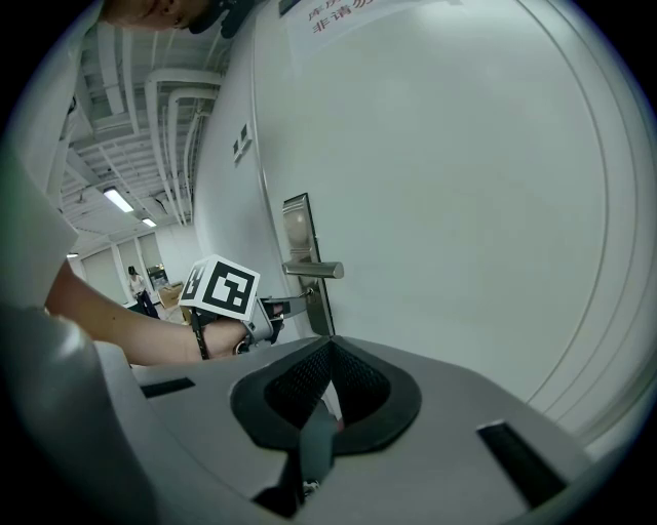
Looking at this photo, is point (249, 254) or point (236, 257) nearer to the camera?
point (249, 254)

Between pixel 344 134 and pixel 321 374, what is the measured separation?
0.904 feet

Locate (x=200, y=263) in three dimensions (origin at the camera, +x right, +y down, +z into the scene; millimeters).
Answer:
(-163, 4, 160)

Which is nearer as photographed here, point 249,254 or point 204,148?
point 249,254

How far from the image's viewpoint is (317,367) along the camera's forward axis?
0.274 ft

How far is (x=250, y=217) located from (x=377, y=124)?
59.4 centimetres

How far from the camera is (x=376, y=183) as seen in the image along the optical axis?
0.186 metres

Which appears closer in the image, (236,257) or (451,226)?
(451,226)

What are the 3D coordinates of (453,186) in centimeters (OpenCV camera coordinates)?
(13.5, -8.1, 13.4)

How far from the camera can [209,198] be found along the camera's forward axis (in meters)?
1.159

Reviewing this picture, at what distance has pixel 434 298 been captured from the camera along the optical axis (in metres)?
0.182

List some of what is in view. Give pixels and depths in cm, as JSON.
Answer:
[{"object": "plate", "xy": [304, 256], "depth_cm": 30.0}]

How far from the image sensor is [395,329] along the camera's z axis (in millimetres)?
234

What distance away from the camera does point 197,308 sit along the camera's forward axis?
13.6 cm

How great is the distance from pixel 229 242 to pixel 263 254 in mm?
603

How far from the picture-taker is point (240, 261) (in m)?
0.904

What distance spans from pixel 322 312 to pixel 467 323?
258 mm

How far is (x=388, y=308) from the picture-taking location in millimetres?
231
